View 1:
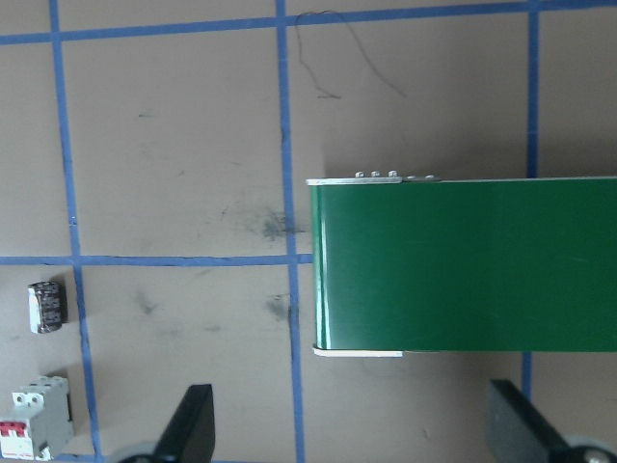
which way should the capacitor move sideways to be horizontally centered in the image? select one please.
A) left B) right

B) right

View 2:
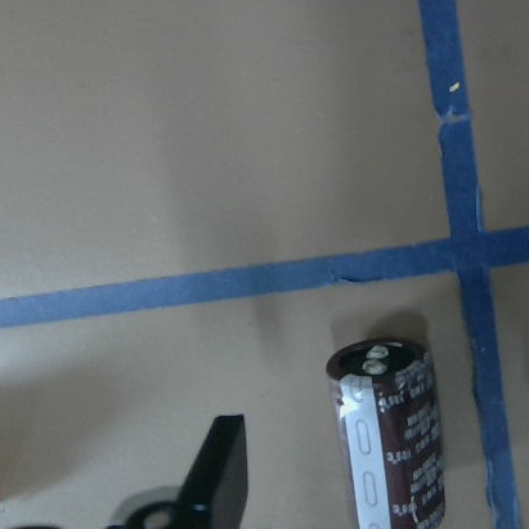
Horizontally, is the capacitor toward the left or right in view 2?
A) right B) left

A) right

